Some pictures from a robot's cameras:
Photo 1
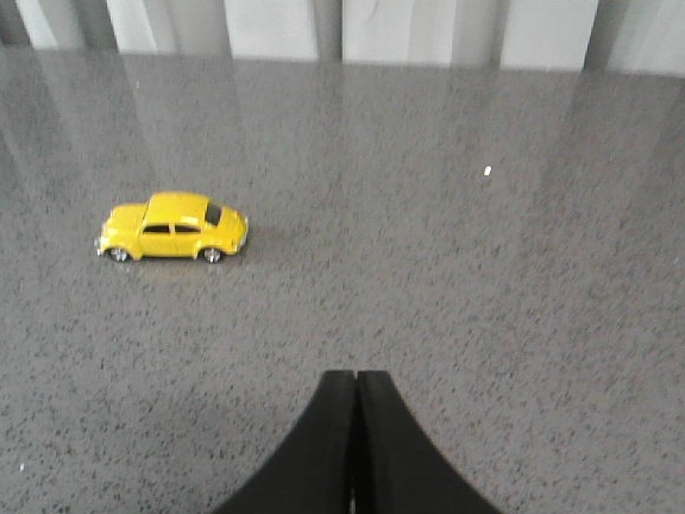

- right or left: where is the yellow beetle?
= left
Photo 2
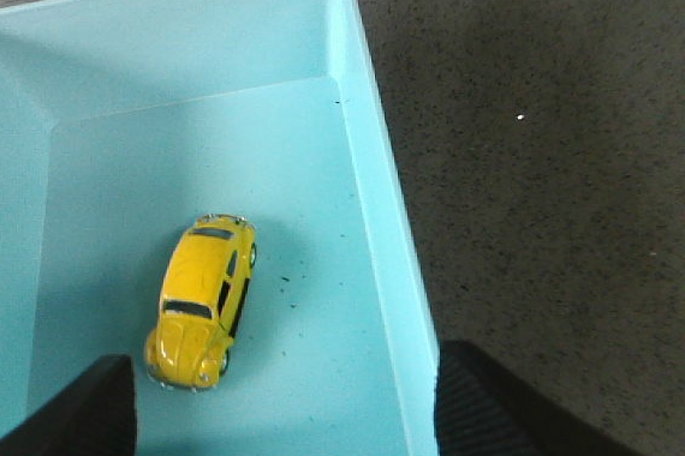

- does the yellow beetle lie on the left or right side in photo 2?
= left
